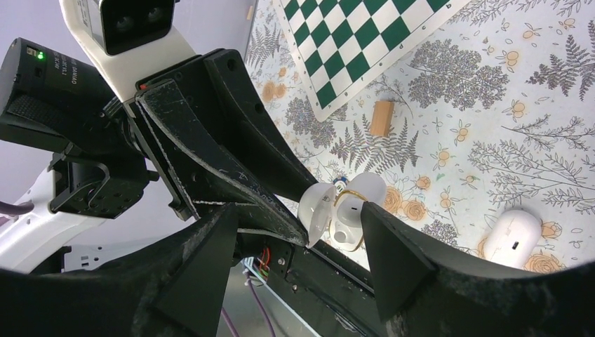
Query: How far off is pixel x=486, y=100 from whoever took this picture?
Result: 35.5 centimeters
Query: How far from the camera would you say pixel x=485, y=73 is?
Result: 35.7 centimeters
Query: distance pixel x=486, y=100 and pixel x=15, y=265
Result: 54.9 centimeters
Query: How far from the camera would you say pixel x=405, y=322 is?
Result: 8.8 centimeters
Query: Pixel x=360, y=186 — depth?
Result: 17.1 centimeters
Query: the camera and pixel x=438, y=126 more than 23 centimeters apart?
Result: yes
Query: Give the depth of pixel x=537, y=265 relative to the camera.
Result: 31.4 centimeters
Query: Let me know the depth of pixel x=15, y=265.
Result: 31.3 centimeters
